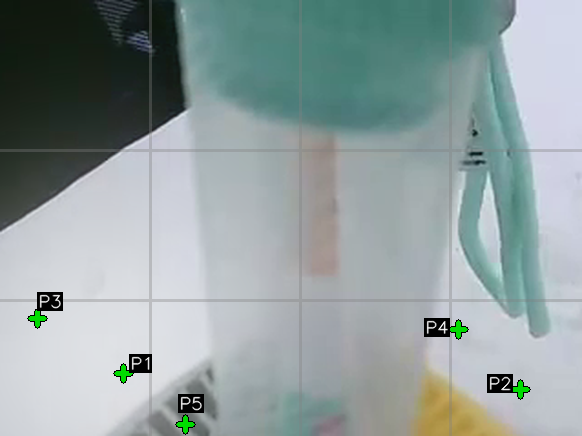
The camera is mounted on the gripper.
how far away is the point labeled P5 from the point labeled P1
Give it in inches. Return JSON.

{"estimate_in": 9.3}

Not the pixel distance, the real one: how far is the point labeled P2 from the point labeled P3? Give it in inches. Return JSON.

{"estimate_in": 9.1}

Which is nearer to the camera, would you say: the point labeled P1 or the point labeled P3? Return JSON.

{"estimate": "point labeled P1"}

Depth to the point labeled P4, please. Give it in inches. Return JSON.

{"estimate_in": 11.6}

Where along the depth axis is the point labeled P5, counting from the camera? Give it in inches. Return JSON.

{"estimate_in": 4.4}

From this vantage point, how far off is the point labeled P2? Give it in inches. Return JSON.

{"estimate_in": 10.4}

